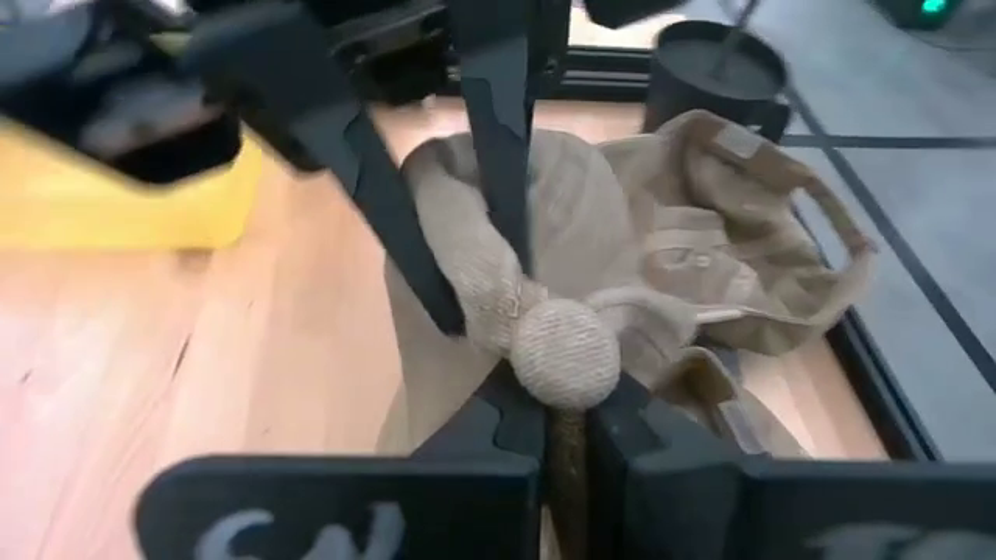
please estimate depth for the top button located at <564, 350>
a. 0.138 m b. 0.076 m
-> b. 0.076 m
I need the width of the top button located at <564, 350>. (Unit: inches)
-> 0.7 in
